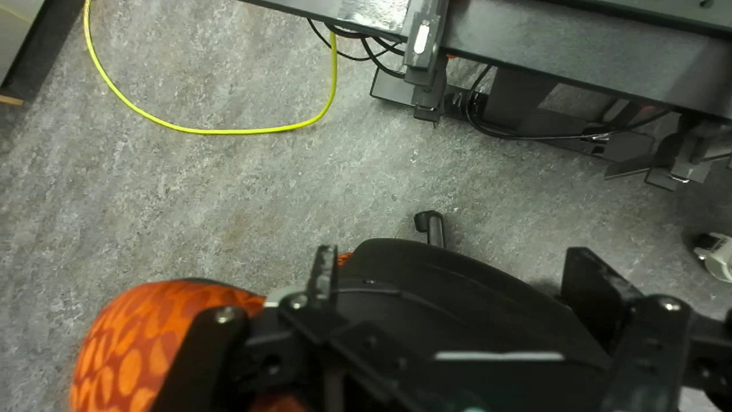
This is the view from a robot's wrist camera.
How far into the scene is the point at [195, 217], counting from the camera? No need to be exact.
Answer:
117cm
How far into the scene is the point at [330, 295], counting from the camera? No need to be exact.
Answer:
12cm
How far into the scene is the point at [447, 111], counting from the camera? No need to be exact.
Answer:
95cm
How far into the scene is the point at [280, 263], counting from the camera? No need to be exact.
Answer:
111cm
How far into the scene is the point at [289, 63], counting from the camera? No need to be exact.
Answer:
111cm
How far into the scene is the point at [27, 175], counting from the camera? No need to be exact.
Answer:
131cm
